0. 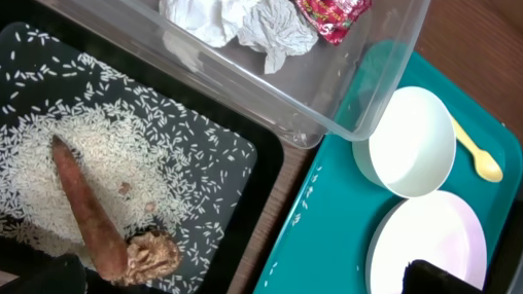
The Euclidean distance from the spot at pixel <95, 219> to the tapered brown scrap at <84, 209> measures 12mm.
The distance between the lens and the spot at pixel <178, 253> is 299mm.
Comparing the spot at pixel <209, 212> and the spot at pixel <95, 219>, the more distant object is the spot at pixel <209, 212>.
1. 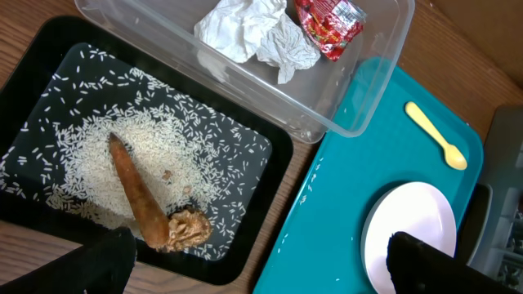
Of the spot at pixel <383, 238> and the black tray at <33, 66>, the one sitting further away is the spot at pixel <383, 238>.
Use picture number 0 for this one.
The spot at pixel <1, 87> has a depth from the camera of 261mm.
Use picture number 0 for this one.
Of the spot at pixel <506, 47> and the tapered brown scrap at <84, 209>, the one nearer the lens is the tapered brown scrap at <84, 209>.
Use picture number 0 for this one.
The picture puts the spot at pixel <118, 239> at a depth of 261mm.
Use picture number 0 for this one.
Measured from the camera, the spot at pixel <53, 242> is 271mm away.
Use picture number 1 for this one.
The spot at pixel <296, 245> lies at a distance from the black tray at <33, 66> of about 350mm.
